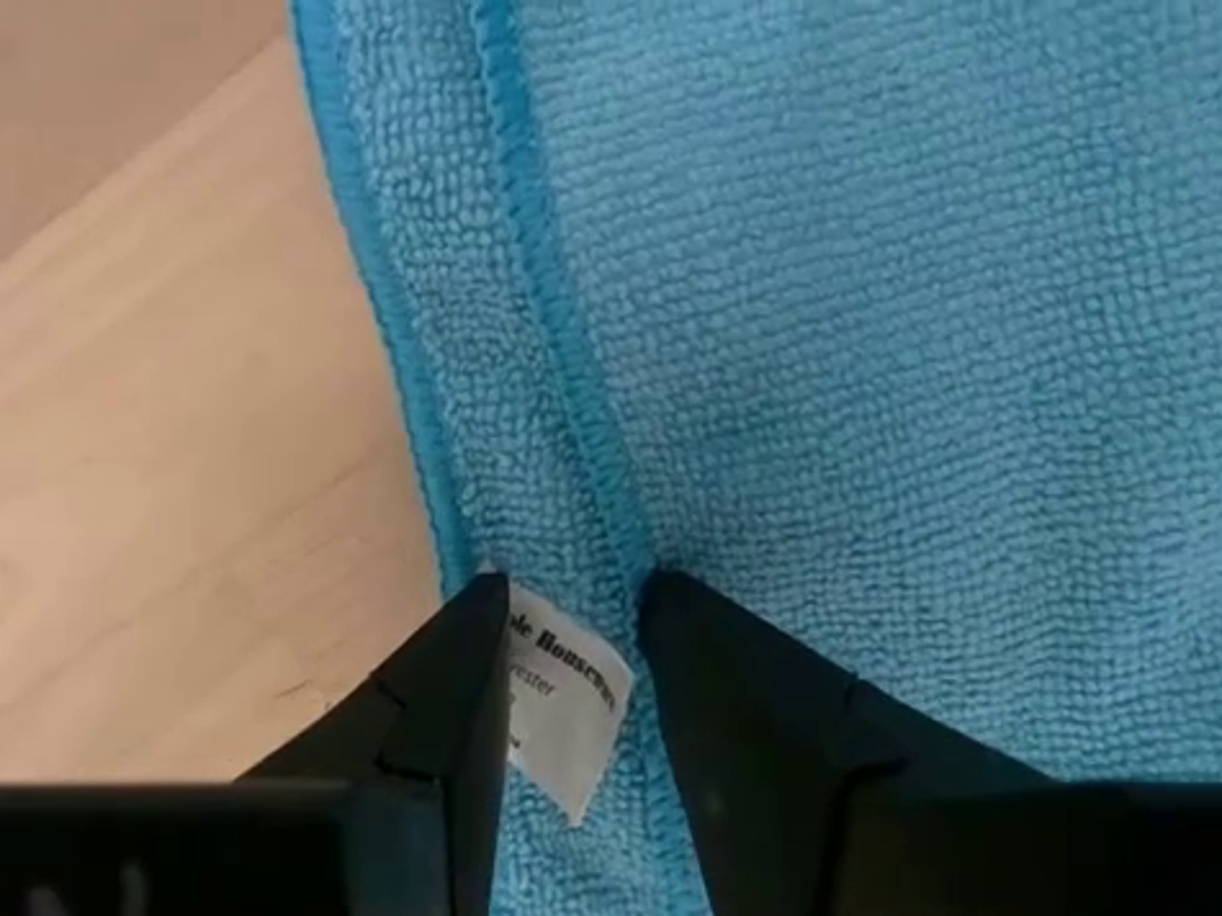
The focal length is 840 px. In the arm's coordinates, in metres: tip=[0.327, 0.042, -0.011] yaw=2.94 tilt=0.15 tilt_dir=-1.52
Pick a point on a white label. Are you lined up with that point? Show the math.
White label: pixel (572, 708)
Where the gripper would land: (572, 617)
Offset right in the image ~ 0.000 m
Offset up in the image ~ -0.011 m
Image right, in the arm's axes = (cos(yaw), sin(yaw)) = (cos(2.94), sin(2.94)) = (-0.980, 0.200)
Image up, in the arm's axes = (-sin(yaw), cos(yaw)) = (-0.200, -0.980)
Move = offset right * image right + offset up * image up = 0.000 * (-0.980, 0.200) + (-0.011) * (-0.200, -0.980) = (0.002, 0.011) m
Goal = tip + move = (0.327, 0.042) + (0.002, 0.011) = (0.329, 0.053) m
Length of the move = sqrt(0.002**2 + 0.011**2) = 0.011 m
Lined up (within 0.02 m)? 0.011 < 0.02, so yes
